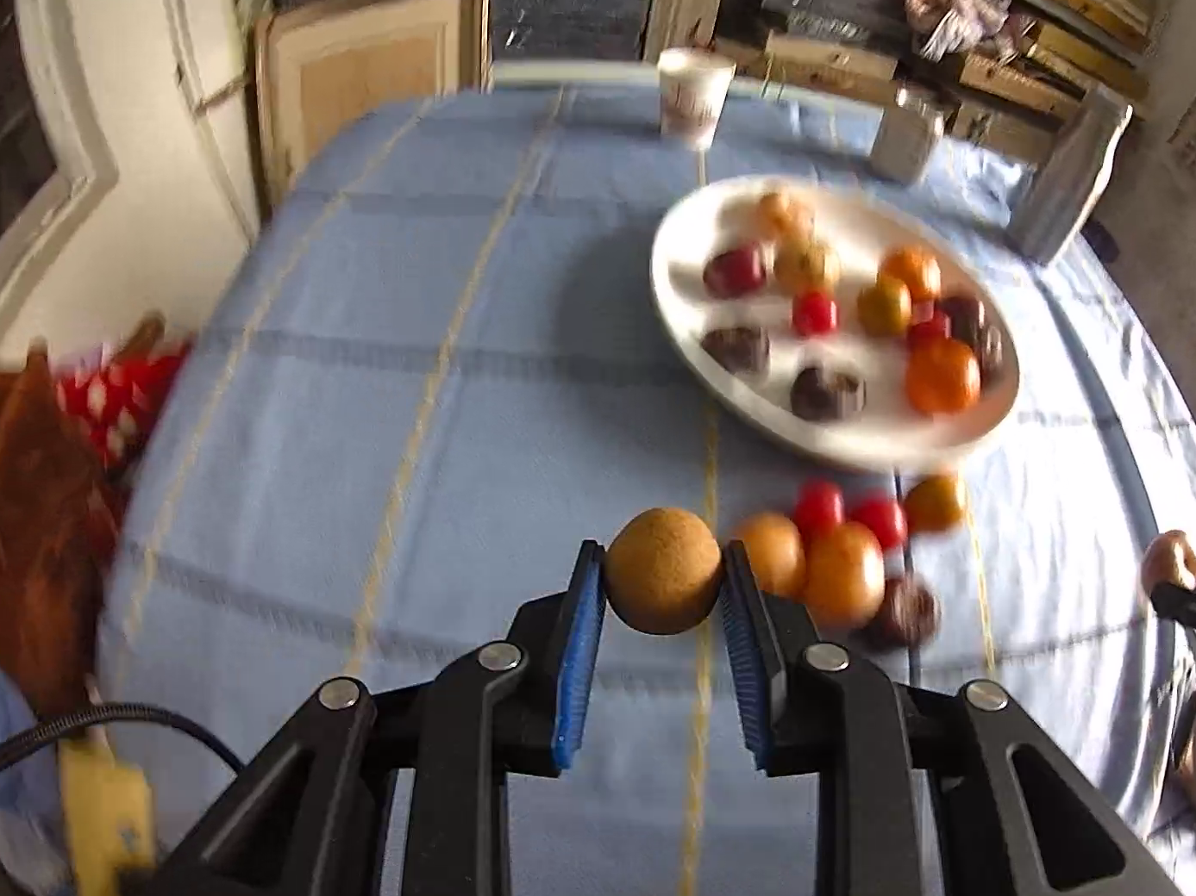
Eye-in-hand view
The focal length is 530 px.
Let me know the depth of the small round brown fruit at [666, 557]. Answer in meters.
0.106 m
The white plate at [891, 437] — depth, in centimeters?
28.1 cm
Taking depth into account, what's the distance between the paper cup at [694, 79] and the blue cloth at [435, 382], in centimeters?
34.7 cm
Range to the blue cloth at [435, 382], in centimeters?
28.3 cm
